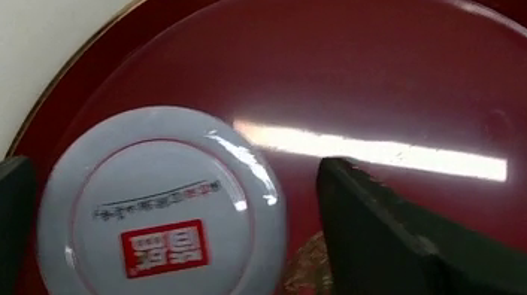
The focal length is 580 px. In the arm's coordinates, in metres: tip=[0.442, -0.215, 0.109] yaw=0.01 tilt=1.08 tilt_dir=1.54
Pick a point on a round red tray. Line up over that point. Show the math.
Round red tray: at (423, 57)
Where the gripper would land: (173, 171)
Gap right in the image ≈ 0.110 m
Gap up in the image ≈ 0.056 m
Image right, in the arm's axes = (cos(yaw), sin(yaw)) = (cos(0.01), sin(0.01)) = (1.000, 0.010)
Image up, in the arm's axes = (-sin(yaw), cos(yaw)) = (-0.010, 1.000)
Move = gap right × image right + gap up × image up = 0.110 × (1.000, 0.010) + 0.056 × (-0.010, 1.000) = (0.109, 0.057) m
New position = tip + move = (0.442, -0.215) + (0.109, 0.057) = (0.551, -0.158) m
Distance to move = √(0.109² + 0.057²) = 0.123 m
Lined up before moving (within 0.02 m)? 0.123 ≥ 0.02, so no
